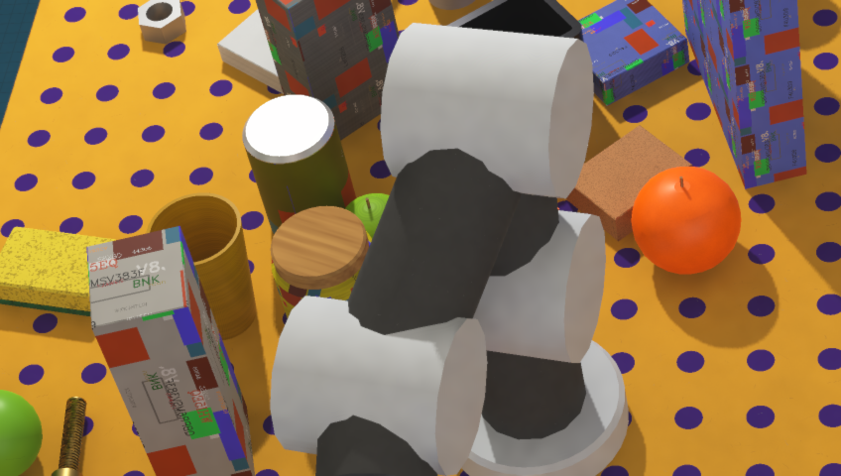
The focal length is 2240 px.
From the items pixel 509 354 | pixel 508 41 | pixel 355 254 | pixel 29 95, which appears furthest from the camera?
pixel 29 95

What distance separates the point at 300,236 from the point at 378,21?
0.800ft

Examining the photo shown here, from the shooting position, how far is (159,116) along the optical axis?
1952 mm

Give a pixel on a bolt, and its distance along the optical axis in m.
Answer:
[71, 437], 1.707 m

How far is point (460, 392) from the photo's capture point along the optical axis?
1.44 metres

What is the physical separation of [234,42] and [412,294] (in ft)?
2.00

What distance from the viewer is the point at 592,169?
1.79 meters

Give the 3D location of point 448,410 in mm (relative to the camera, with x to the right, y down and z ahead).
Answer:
(18, 109, 1415)

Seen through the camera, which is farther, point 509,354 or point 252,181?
point 252,181

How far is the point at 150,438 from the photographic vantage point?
1.61m

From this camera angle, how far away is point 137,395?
1575mm

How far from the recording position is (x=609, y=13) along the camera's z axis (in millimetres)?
1903

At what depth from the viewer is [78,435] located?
1710 mm

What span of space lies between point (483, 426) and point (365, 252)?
16.0 cm

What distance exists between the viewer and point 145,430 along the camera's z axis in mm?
1605

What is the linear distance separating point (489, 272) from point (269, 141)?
357 mm

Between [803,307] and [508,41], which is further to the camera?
[803,307]

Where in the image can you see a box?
[169,356]

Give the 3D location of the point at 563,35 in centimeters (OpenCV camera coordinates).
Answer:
(11.6, -16.4, 181.2)
